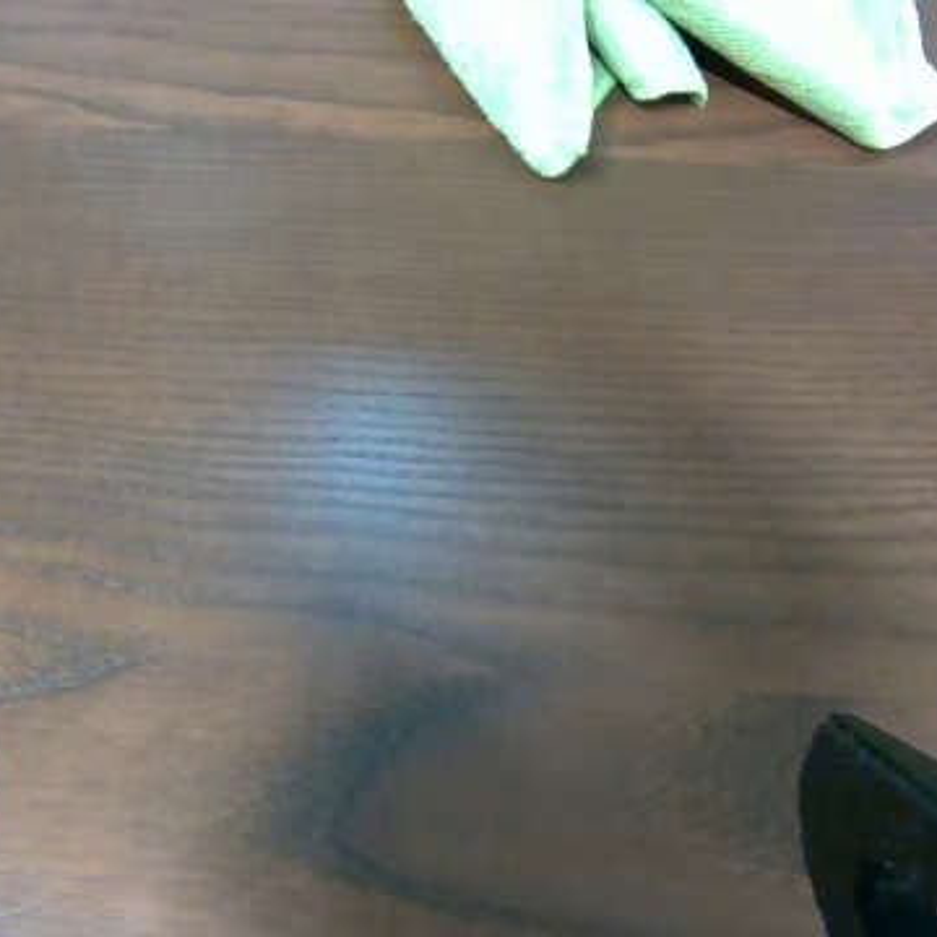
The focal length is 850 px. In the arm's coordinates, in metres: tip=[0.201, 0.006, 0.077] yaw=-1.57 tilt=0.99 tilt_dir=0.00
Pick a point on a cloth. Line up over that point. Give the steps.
Cloth: pixel (537, 53)
Where the gripper would land: (385, 875)
Error right in the image: about 0.045 m
Error up in the image: about 0.229 m
Image right, in the arm's axes = (cos(yaw), sin(yaw)) = (cos(-1.57), sin(-1.57)) = (0.001, -1.000)
Image up, in the arm's axes = (-sin(yaw), cos(yaw)) = (1.000, 0.001)
Move = error right * image right + error up * image up = 0.045 * (0.001, -1.000) + 0.229 * (1.000, 0.001) = (0.229, -0.045) m
Target = tip + move = (0.201, 0.006) + (0.229, -0.045) = (0.430, -0.039) m
Length of the move = sqrt(0.229^2 + (-0.045)^2) = 0.233 m
Already lined up (within 0.02 m)? 0.233 >= 0.02, so no
